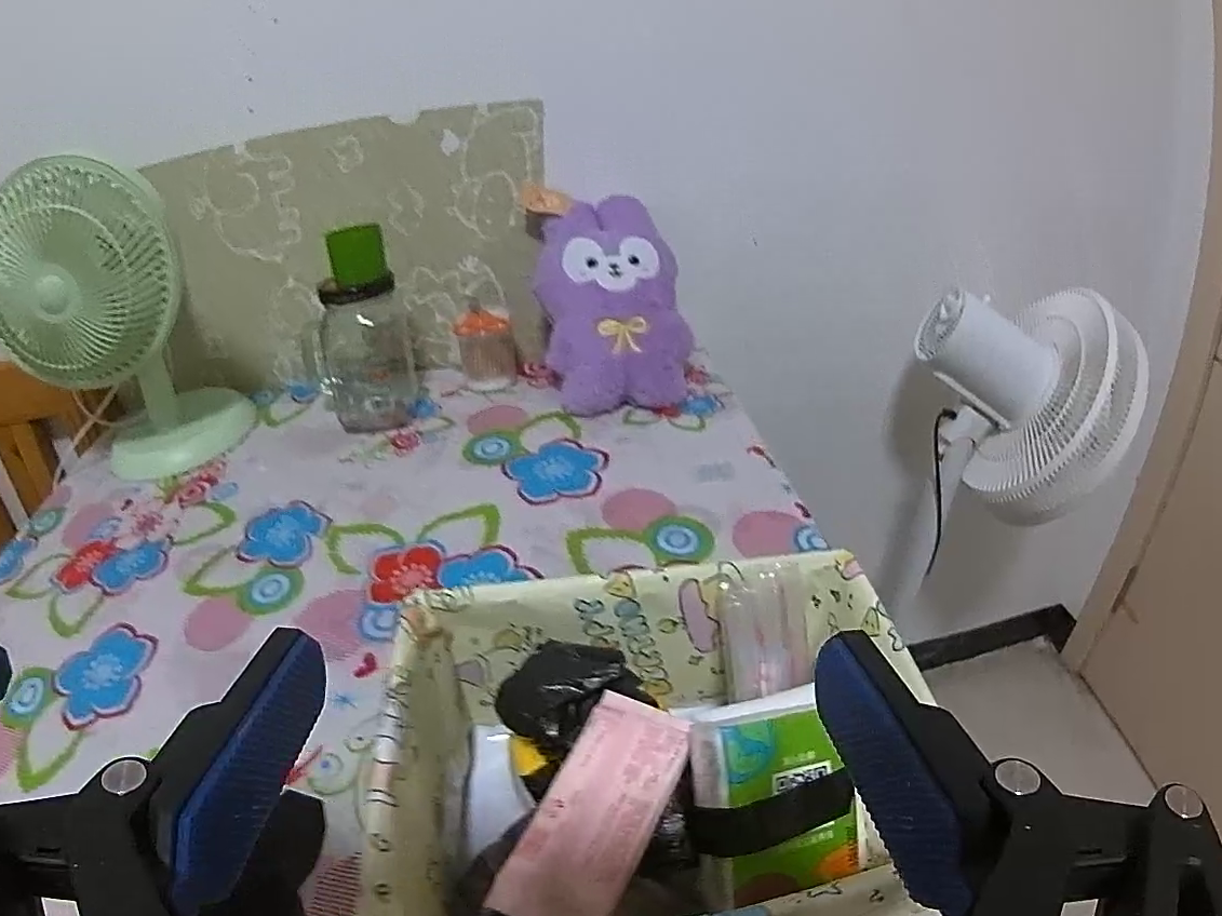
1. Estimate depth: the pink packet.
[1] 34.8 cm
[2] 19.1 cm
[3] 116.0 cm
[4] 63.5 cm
2
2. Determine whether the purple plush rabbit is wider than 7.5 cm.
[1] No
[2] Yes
2
